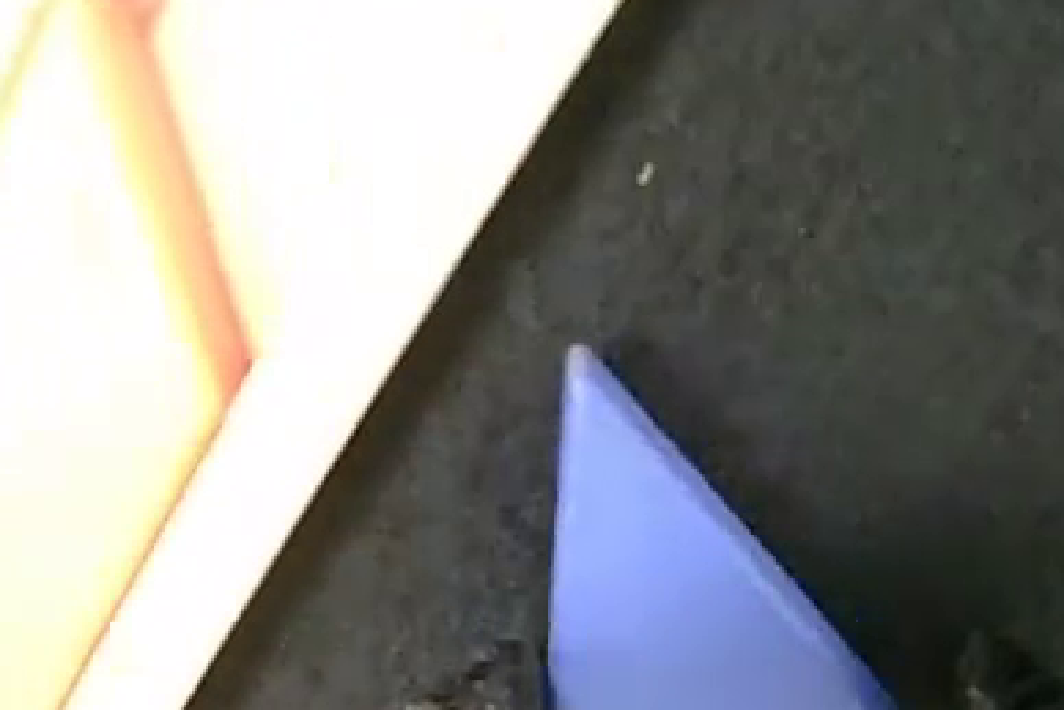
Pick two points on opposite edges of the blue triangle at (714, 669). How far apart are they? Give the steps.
Actual size ≈ 3.3 cm
Opposite edges: (551, 658), (876, 681)
Size in the image = √((876 − 551)² + (681 − 658)²) = 326 px
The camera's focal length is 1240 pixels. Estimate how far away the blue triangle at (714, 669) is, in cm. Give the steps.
Depth = focal length × actual size ÷ size in the image = 1240 × 3.3 ÷ 326 = 12.6 cm
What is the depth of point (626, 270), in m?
0.111
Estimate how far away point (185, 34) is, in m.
0.104
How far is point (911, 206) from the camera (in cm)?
10.9
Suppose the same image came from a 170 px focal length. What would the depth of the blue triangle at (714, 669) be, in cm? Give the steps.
Depth = focal length × actual size ÷ size in the image = 170 × 3.3 ÷ 326 = 1.7 cm
